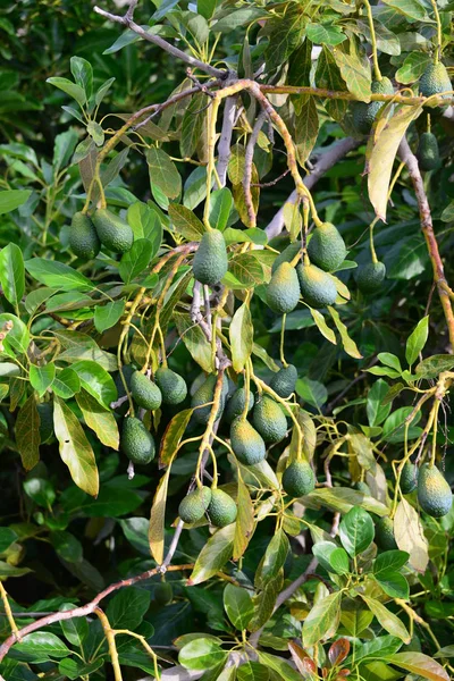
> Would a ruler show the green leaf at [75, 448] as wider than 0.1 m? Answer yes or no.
No
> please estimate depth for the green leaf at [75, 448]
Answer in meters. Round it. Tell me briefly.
The green leaf at [75, 448] has a depth from the camera of 2.5 m.
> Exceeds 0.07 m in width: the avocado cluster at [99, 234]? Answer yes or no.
Yes
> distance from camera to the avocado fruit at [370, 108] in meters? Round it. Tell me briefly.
The camera is separated from the avocado fruit at [370, 108] by 2.6 m.
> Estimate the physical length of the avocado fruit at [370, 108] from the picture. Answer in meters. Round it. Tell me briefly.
End to end, the avocado fruit at [370, 108] spans about 0.1 m.
